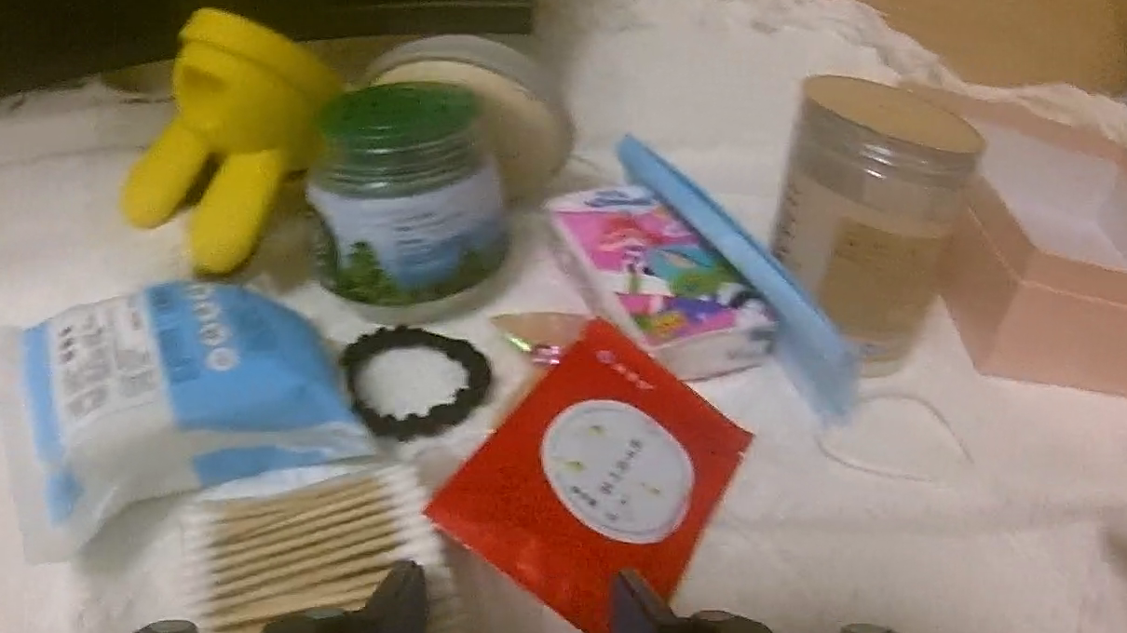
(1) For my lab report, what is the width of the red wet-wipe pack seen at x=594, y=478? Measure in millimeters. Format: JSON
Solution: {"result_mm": 66}
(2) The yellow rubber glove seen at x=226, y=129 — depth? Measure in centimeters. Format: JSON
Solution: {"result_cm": 24.1}
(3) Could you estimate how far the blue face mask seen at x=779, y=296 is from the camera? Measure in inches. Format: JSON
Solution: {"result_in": 8.9}
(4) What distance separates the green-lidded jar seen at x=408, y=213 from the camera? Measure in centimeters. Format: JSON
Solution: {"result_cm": 23.4}
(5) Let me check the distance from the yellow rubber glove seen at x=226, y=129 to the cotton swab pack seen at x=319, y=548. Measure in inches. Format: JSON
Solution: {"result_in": 6.9}
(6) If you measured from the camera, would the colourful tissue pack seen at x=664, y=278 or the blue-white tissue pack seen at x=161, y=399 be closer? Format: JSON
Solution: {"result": "blue-white tissue pack"}
